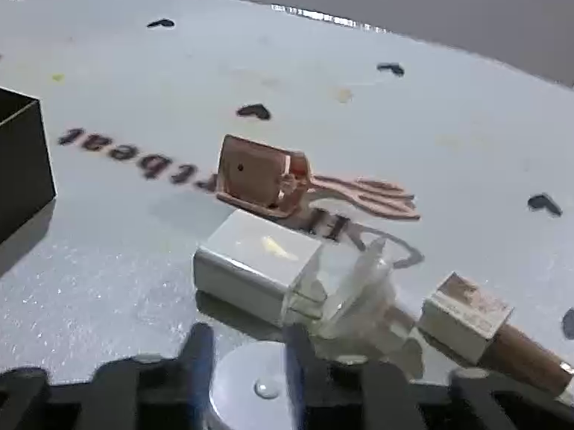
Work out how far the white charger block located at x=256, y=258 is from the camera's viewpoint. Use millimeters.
263 mm
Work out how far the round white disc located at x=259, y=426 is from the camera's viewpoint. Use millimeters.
202 mm
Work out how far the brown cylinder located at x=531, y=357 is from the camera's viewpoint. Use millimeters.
231 mm
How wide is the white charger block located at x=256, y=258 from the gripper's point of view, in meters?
0.048 m
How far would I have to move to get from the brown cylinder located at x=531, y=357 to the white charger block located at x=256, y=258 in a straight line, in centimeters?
14.1 cm
